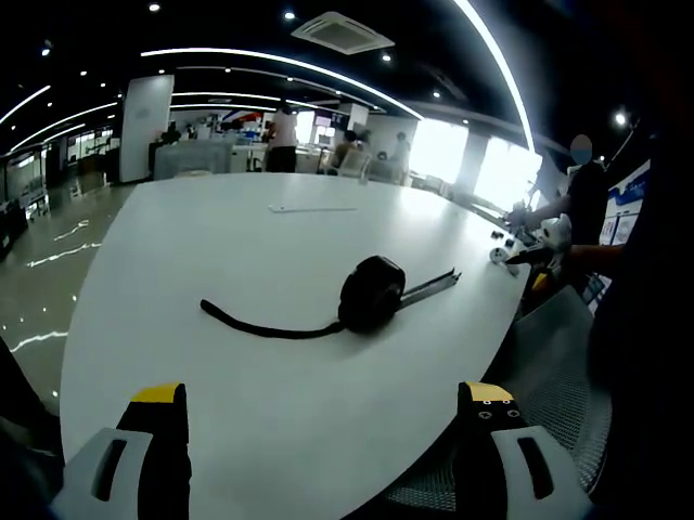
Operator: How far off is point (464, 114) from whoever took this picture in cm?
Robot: roughly 383.4 cm
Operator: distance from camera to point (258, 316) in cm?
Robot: roughly 26.8 cm
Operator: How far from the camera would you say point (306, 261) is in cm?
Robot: roughly 40.2 cm
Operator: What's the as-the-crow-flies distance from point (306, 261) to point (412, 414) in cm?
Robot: roughly 29.5 cm
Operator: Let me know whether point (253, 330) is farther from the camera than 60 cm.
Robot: no
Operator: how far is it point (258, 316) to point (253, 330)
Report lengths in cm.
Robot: roughly 2.7 cm
